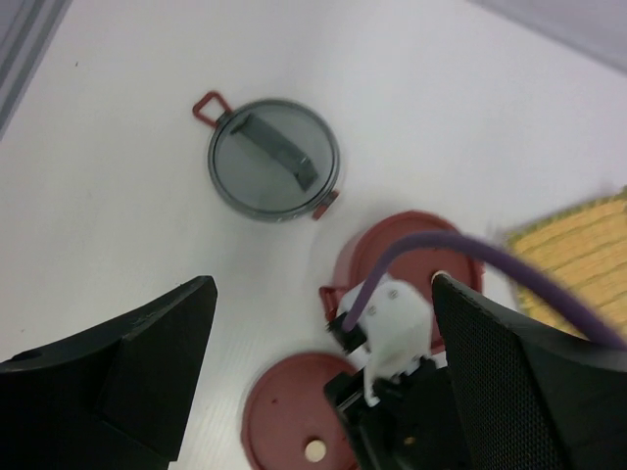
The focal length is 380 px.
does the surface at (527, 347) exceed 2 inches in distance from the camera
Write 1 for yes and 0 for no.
1
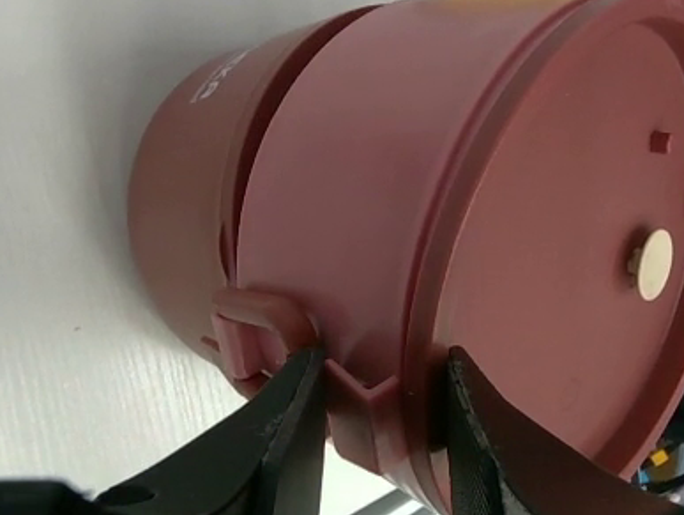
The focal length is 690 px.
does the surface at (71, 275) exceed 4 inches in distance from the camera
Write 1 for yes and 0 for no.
1
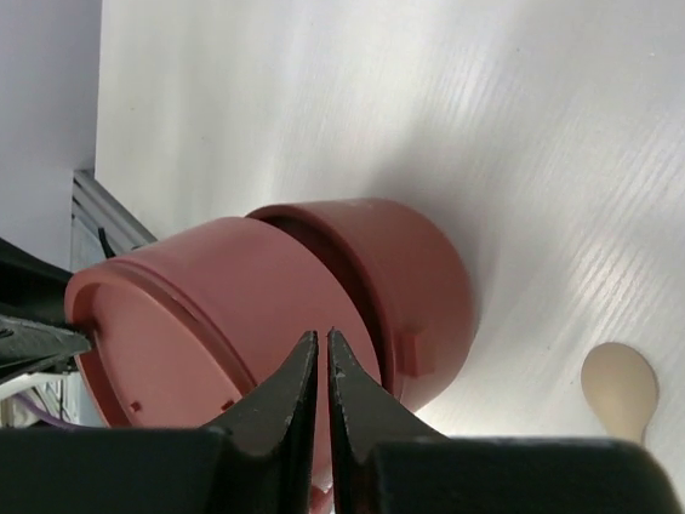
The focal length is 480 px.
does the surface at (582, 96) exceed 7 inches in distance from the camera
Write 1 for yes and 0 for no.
1
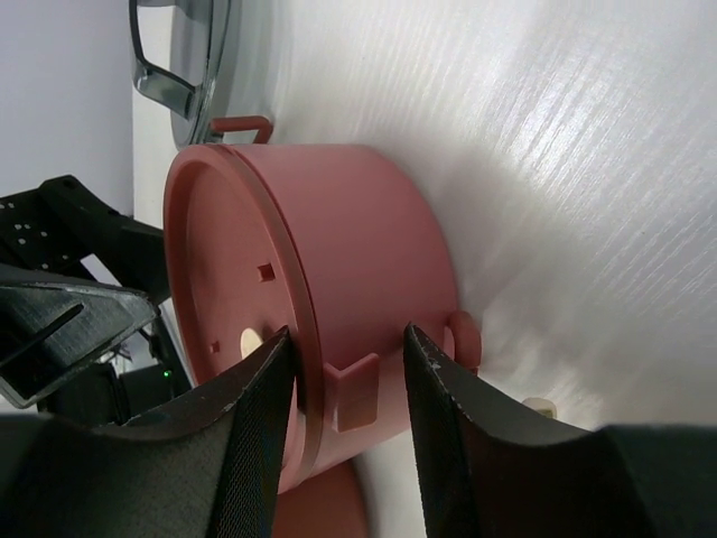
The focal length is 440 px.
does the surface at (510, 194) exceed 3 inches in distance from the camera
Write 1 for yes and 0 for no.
1
